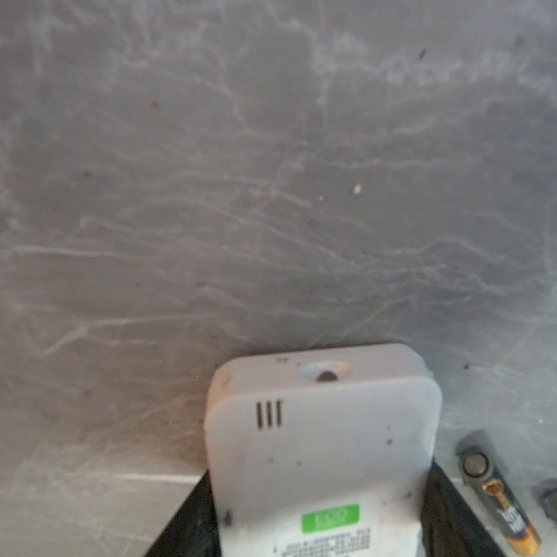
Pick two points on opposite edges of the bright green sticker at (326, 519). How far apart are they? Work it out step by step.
Physical span ≈ 1.5 cm
Edges: (302, 525), (359, 513)
Apparent span = √((359 − 302)² + (525 − 513)²) = 58 px
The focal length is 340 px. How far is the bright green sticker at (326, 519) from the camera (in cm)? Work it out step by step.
Distance from the camera = focal length × physical span ÷ apparent span = 340 × 1.5 ÷ 58 = 8.8 cm
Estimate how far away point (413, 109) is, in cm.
6.9
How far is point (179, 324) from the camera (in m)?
0.08
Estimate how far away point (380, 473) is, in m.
0.08
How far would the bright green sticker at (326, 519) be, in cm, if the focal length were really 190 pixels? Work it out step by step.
Distance from the camera = focal length × physical span ÷ apparent span = 190 × 1.5 ÷ 58 = 4.9 cm
